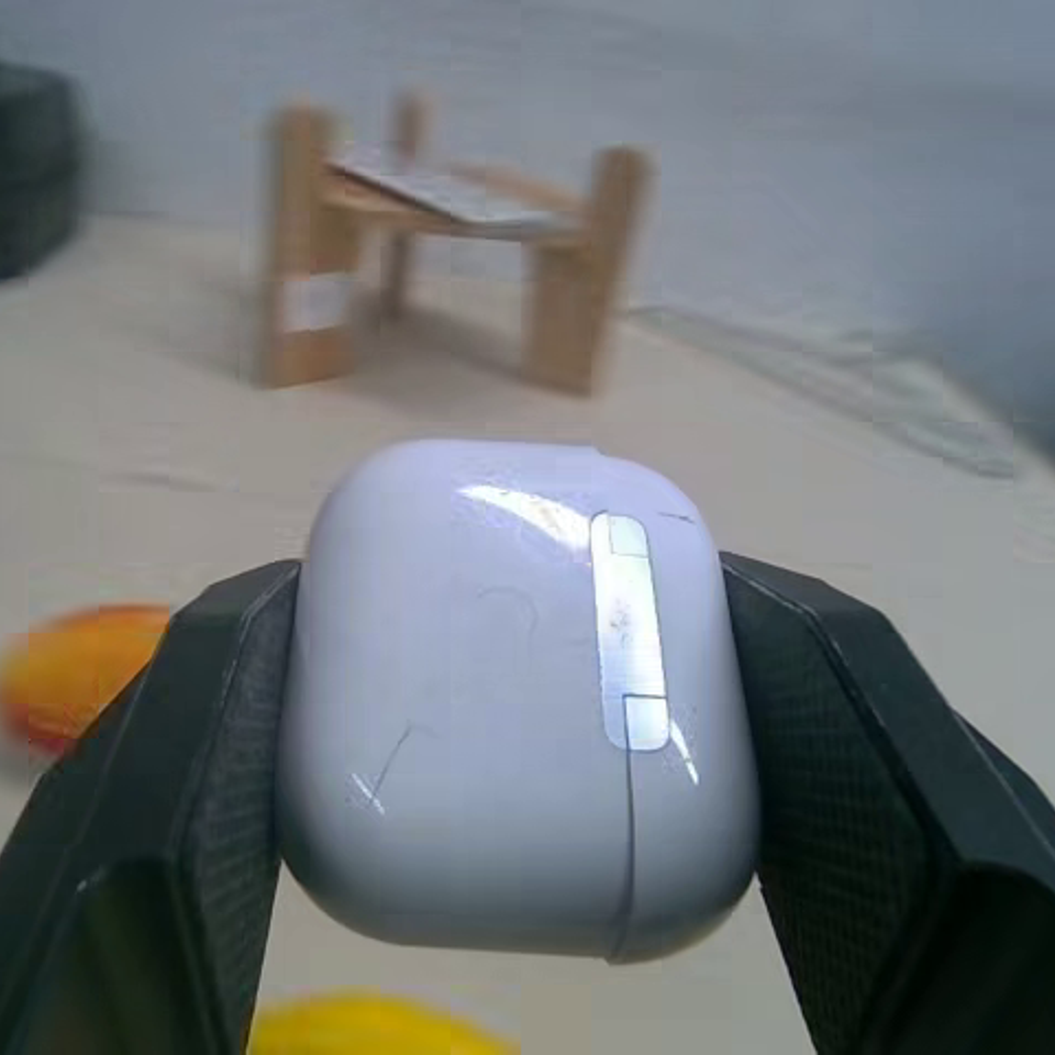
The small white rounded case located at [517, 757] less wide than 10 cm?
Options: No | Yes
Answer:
Yes
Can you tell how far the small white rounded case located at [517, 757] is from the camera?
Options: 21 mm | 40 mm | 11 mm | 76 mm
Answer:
76 mm
